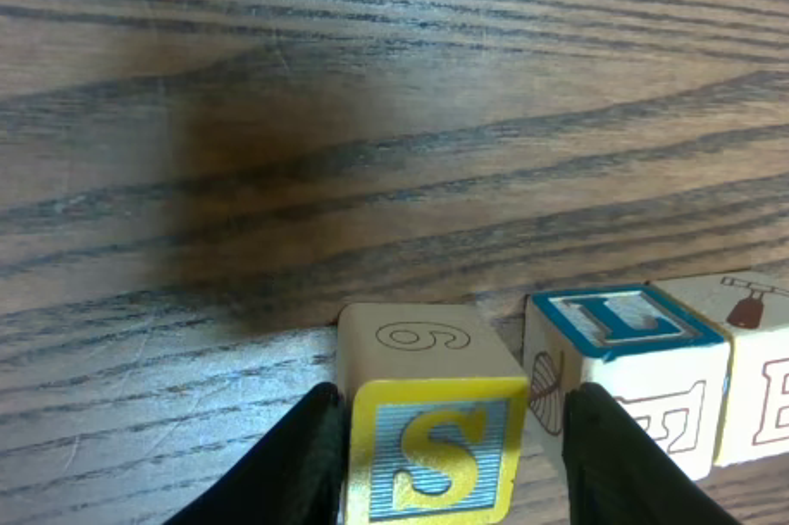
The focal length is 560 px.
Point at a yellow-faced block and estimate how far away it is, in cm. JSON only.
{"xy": [431, 376], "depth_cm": 9.0}
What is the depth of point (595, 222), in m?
0.12
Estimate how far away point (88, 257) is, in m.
0.10
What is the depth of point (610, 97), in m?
0.12
